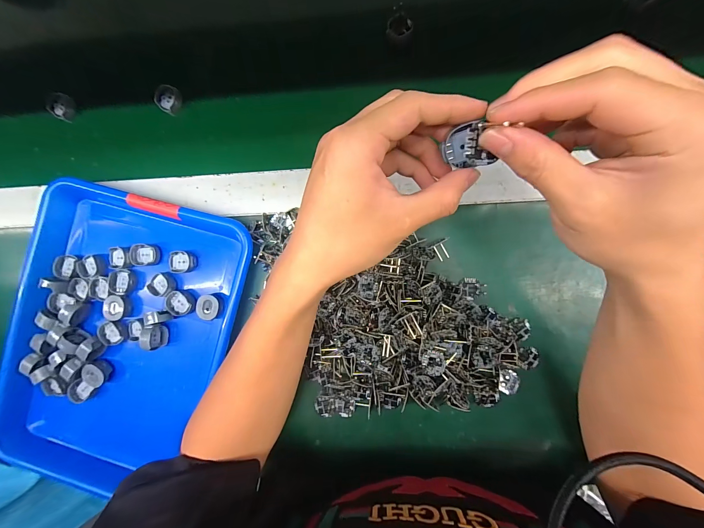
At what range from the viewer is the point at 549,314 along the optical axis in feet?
1.03

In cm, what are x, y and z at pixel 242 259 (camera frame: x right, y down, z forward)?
(-11.7, -0.5, 31.7)

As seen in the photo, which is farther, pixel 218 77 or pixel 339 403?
pixel 218 77

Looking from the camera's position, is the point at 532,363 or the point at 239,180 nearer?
the point at 532,363

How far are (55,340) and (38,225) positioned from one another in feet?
0.43

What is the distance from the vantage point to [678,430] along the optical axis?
0.627 ft

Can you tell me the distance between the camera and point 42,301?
339 mm

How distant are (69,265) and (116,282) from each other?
0.213 feet

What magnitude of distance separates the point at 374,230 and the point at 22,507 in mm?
651

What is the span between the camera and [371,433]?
12.97 inches

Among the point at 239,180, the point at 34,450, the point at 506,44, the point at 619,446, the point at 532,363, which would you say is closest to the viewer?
the point at 619,446

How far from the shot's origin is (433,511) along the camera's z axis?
0.23m

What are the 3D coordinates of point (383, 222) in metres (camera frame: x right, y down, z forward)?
(0.017, -0.022, 0.159)

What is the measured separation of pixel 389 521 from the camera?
221 mm

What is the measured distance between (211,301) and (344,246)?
228mm

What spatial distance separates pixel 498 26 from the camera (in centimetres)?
49.9

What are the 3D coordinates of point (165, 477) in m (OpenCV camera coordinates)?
(-0.144, 0.165, 0.228)

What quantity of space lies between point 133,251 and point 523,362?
442 millimetres

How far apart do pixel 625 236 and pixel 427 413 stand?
25.9 cm

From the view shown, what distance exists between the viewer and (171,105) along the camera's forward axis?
0.35m

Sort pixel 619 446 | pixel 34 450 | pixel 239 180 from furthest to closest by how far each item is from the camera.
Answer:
1. pixel 34 450
2. pixel 239 180
3. pixel 619 446

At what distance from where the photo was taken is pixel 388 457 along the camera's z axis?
33.8cm

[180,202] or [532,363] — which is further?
[180,202]
